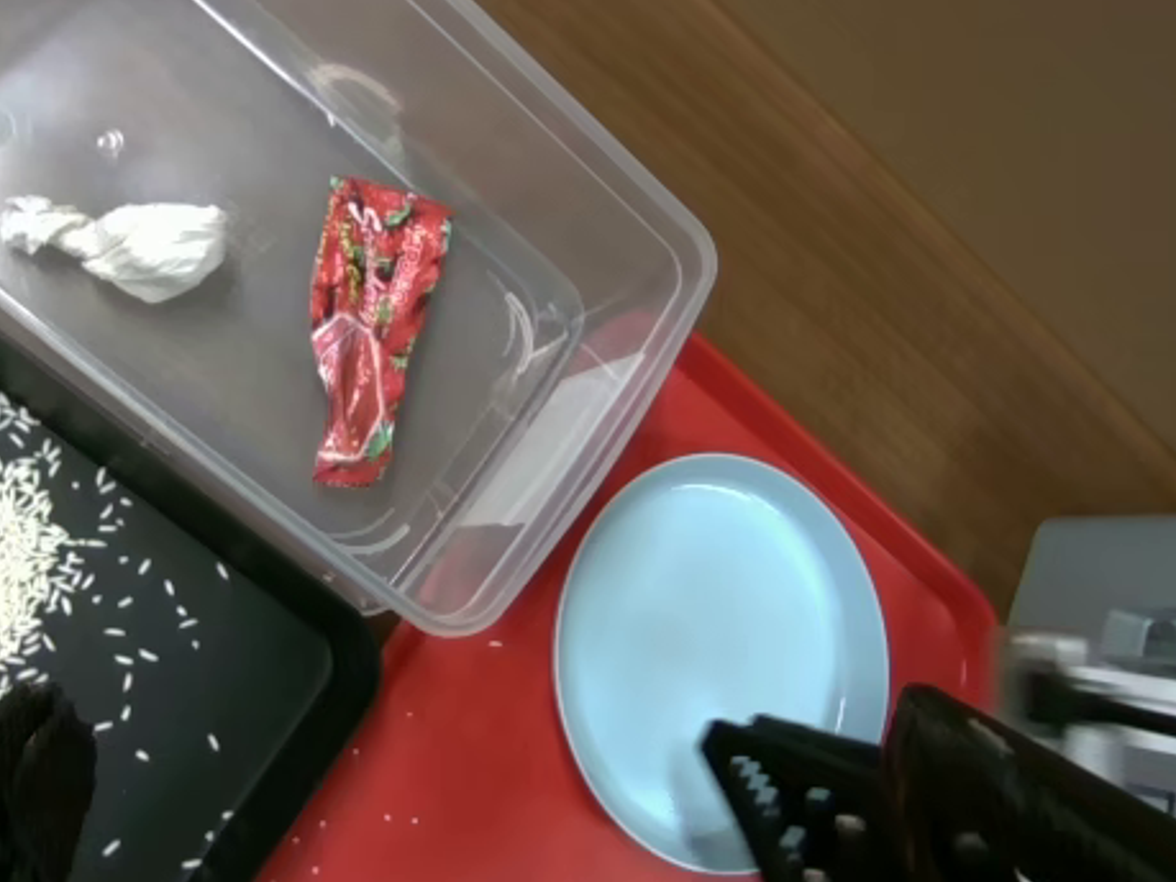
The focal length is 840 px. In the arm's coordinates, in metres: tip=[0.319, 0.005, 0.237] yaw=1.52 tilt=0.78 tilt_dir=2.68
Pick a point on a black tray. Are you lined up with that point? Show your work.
Black tray: pixel (272, 688)
Where the gripper would land, going straight down: (243, 662)
Offset right in the image ~ 0.011 m
Offset up in the image ~ -0.009 m
Image right, in the arm's axes = (cos(yaw), sin(yaw)) = (cos(1.52), sin(1.52)) = (0.051, 0.999)
Image up, in the arm's axes = (-sin(yaw), cos(yaw)) = (-0.999, 0.051)
Move = offset right * image right + offset up * image up = 0.011 * (0.051, 0.999) + (-0.009) * (-0.999, 0.051) = (0.010, 0.011) m
Target = tip + move = (0.319, 0.005) + (0.010, 0.011) = (0.329, 0.016) m
Length of the move = sqrt(0.010**2 + 0.011**2) = 0.015 m
Lined up (within 0.02 m)? 0.015 < 0.02, so yes
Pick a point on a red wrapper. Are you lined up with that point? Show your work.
Red wrapper: pixel (388, 229)
Where the gripper would land, going straight down: (243, 662)
Offset right in the image ~ 0.045 m
Offset up in the image ~ 0.183 m
Image right, in the arm's axes = (cos(yaw), sin(yaw)) = (cos(1.52), sin(1.52)) = (0.051, 0.999)
Image up, in the arm's axes = (-sin(yaw), cos(yaw)) = (-0.999, 0.051)
Move = offset right * image right + offset up * image up = 0.045 * (0.051, 0.999) + 0.183 * (-0.999, 0.051) = (-0.181, 0.054) m
Target = tip + move = (0.319, 0.005) + (-0.181, 0.054) = (0.138, 0.059) m
Length of the move = sqrt((-0.181)**2 + 0.054**2) = 0.189 m
Lined up (within 0.02 m)? 0.189 >= 0.02, so no
